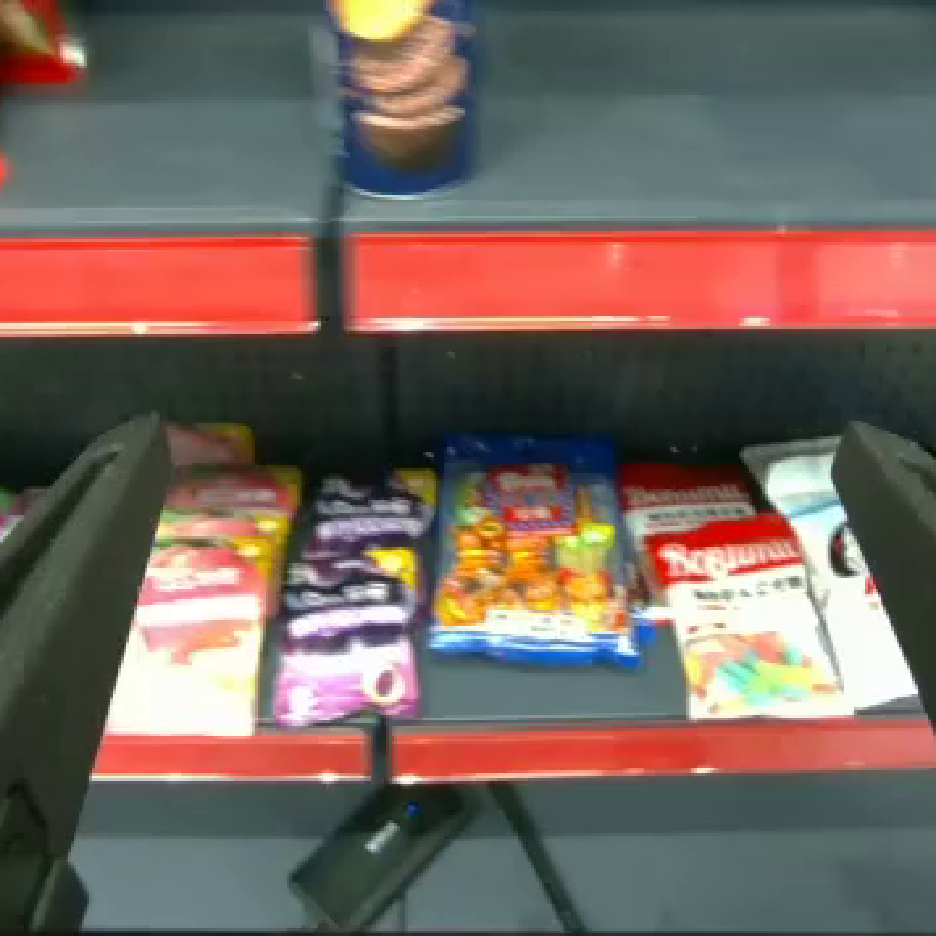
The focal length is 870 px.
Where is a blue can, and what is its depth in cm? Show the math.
Position in the image: (406, 43)
Edges: (340, 98), (474, 98)
Size in pixels = 474 − 340 = 134 px
True size ≈ 5.5 cm
Distance = focal length × true size ÷ size in pixels = 870 × 5.5 ÷ 134 = 35.7 cm
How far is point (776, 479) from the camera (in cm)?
74.2
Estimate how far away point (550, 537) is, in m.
0.728
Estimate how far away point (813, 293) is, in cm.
36.1
